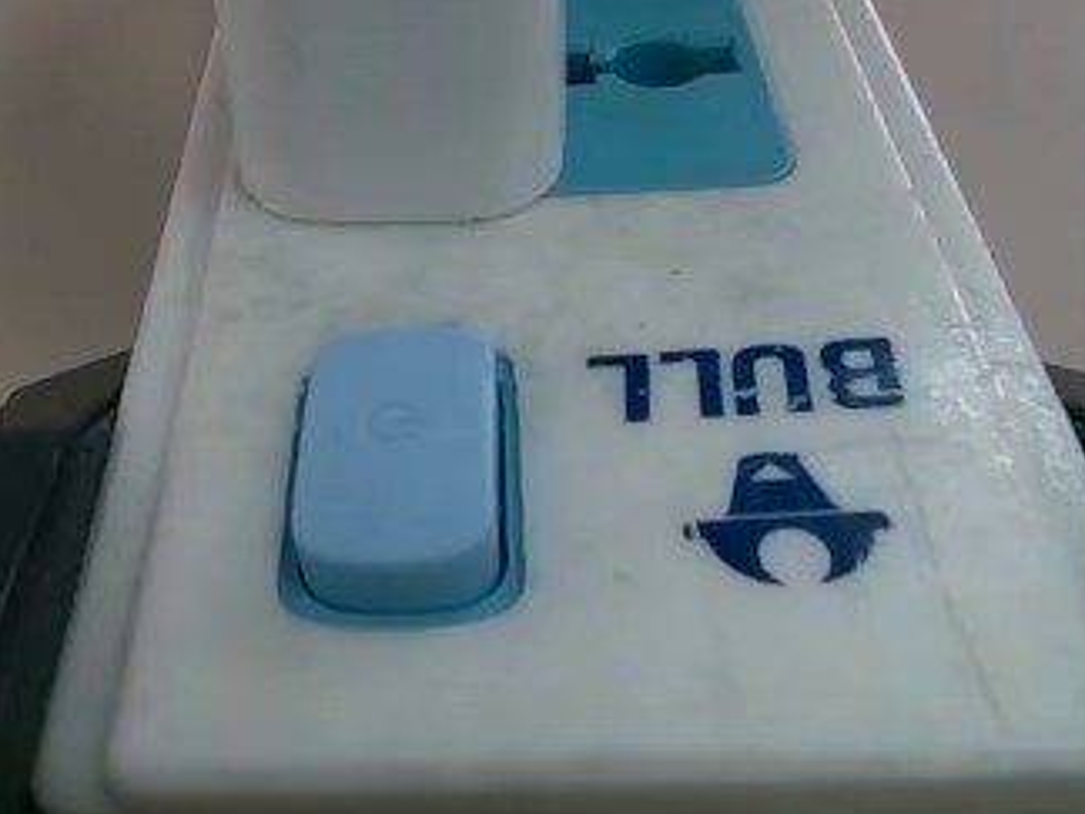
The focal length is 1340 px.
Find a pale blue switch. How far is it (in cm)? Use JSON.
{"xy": [396, 477], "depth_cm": 7.0}
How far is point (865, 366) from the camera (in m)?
0.078
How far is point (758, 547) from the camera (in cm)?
6.9
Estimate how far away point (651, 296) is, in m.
0.084
